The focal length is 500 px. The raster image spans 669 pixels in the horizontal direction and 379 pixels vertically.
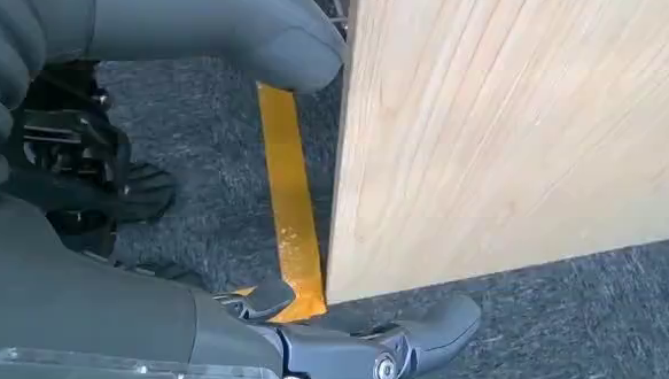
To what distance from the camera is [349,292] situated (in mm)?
772

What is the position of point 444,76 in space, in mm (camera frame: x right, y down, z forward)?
(69, -71, 307)

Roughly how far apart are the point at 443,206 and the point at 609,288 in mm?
547

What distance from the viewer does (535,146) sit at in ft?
1.406

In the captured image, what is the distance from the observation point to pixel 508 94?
343mm

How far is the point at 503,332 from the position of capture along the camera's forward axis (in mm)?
823

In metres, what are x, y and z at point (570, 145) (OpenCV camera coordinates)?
(0.214, -0.040, 0.441)

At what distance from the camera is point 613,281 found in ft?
2.895

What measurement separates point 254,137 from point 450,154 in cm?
60.0

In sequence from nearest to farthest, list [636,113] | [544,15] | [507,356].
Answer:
[544,15] < [636,113] < [507,356]

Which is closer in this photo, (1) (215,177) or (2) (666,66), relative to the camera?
(2) (666,66)

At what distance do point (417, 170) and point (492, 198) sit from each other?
0.477 feet

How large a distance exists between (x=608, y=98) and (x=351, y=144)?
0.668 feet

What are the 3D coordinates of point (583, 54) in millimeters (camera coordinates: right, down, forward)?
(162, -88, 315)

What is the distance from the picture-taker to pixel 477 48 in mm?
288

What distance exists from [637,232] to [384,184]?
1.982 feet

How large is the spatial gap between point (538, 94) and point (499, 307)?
22.60 inches

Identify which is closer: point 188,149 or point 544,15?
point 544,15

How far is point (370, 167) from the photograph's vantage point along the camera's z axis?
1.318 ft

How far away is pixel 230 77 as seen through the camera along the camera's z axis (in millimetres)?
1005

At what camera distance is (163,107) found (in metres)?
0.958

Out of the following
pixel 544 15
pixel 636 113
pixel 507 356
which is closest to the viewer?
pixel 544 15
